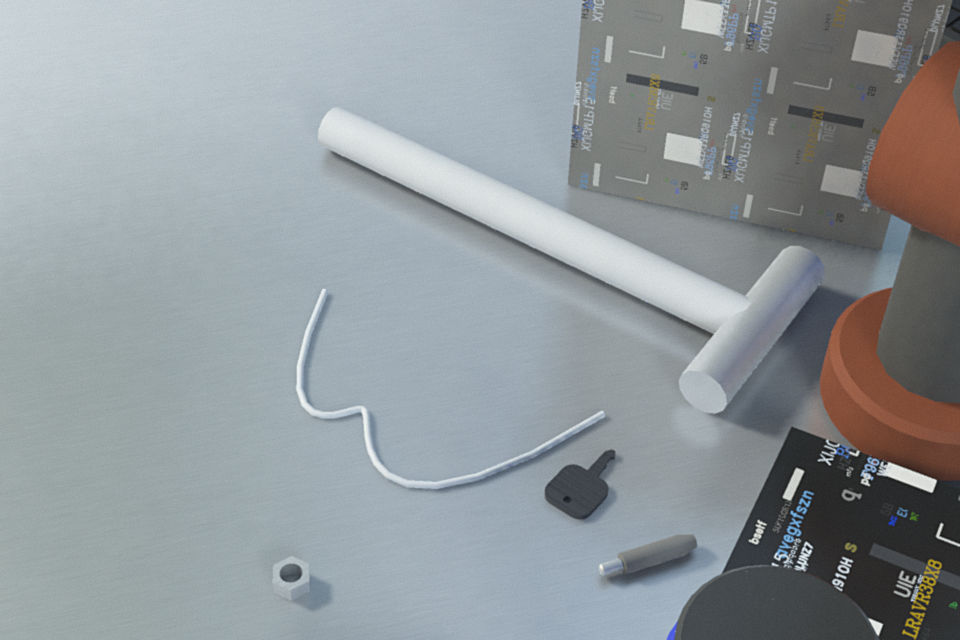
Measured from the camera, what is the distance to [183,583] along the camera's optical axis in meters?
0.70

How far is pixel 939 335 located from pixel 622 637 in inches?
7.87

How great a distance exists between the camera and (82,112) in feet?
3.05

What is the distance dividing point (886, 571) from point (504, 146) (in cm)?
35.7

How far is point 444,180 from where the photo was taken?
0.86 meters

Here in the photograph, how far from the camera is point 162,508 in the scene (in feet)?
2.38

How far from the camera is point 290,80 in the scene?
954mm

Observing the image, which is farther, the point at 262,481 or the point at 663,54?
the point at 663,54

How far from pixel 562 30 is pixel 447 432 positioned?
344 millimetres

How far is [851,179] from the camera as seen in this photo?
830 mm

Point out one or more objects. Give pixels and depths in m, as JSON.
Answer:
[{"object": "key", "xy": [579, 488], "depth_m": 0.735}]

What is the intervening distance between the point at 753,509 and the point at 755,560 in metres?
0.03

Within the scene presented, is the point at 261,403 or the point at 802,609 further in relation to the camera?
the point at 261,403

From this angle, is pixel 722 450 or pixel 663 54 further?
pixel 663 54

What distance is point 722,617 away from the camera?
1.709 feet

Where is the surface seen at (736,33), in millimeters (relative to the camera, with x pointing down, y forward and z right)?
(-146, 787, 130)

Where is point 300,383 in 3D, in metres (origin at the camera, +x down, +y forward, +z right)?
(0.032, 0.777, -0.090)

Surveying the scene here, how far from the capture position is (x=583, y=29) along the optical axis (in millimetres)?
813
